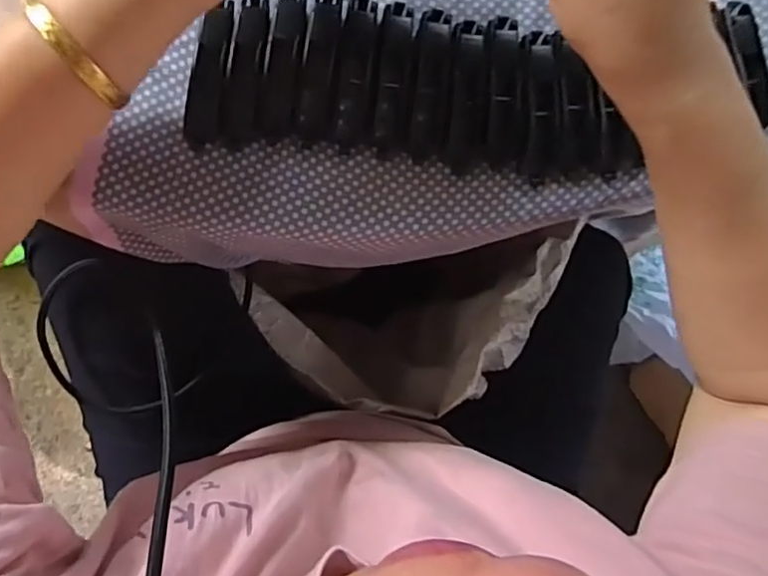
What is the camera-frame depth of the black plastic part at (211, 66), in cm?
30.9
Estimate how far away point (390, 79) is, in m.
0.30
